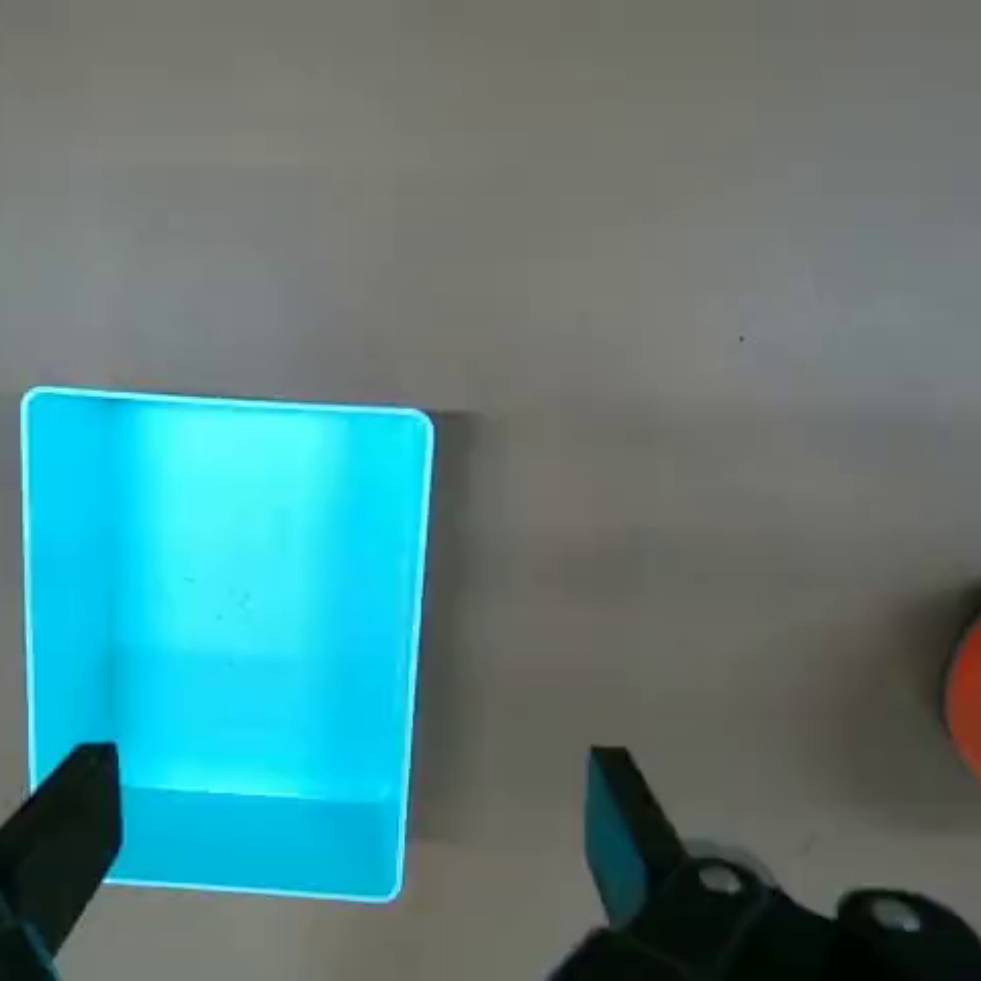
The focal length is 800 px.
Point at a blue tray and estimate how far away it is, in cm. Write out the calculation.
Pixel: (225, 550)
Edges: (200, 888), (229, 401)
Size in the image = sqrt((229 - 200)^2 + (888 - 401)^2) = 488 px
Real size: about 33.5 cm
Distance from the camera = focal length * real size / size in the image = 800 * 33.5 / 488 = 54.9 cm
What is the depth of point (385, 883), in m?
0.536
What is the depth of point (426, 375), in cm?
55.1
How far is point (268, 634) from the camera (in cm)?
58.7
